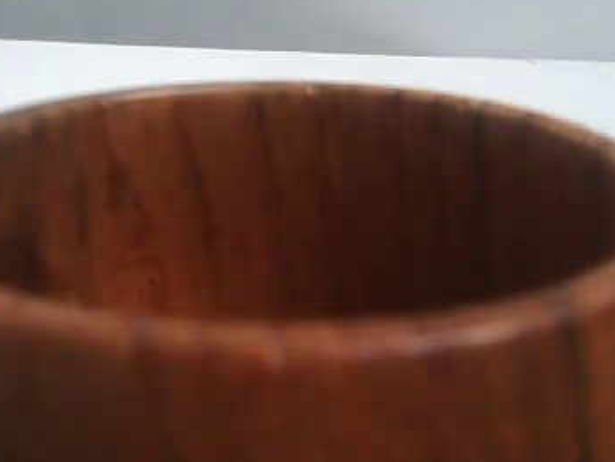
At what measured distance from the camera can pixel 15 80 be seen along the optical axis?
374 mm

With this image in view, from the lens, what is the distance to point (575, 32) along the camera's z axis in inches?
16.07

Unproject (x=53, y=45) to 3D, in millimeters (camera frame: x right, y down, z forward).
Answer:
(-119, -87, 401)

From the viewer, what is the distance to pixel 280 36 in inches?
17.18

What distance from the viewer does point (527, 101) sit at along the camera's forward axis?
0.372 metres

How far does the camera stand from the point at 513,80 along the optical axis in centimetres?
38.7

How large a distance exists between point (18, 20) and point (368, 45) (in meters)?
0.187

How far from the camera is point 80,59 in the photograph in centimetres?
39.2

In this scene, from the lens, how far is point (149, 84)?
377 millimetres

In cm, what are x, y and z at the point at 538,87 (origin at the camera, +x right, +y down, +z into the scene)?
(9.9, -6.2, 38.2)

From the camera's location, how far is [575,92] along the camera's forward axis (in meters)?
0.379

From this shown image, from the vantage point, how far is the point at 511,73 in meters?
0.393

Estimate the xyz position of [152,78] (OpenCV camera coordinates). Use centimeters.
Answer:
(-6.8, -6.7, 38.0)
